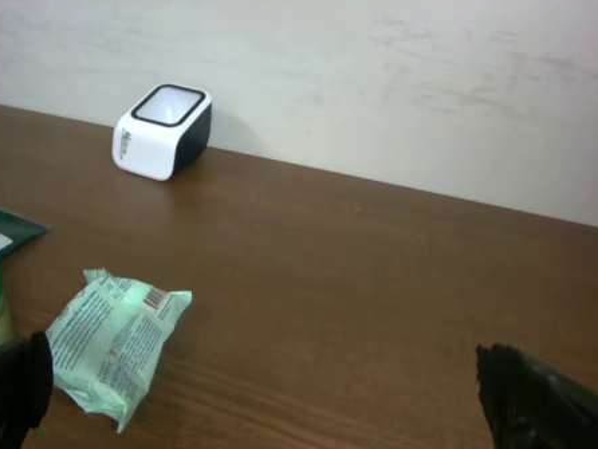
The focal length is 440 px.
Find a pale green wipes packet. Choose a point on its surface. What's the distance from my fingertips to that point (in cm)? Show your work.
Where the fingertips would meet: pixel (255, 366), depth ≈ 9.5 cm
Pale green wipes packet: pixel (113, 327), depth ≈ 27.6 cm
Ahead = object depth - fingertip depth = 27.6 - 9.5 = 18.1 cm
Right of the fingertips ≈ -9.1 cm
Down from the fingertips ≈ 4.3 cm
Straight-line distance = √(ahead² + right² + down²) = √(18.1² + (-9.1)² + 4.3²) = 20.7 cm
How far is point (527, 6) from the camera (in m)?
0.479
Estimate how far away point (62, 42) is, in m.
0.644
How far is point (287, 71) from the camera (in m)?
0.580
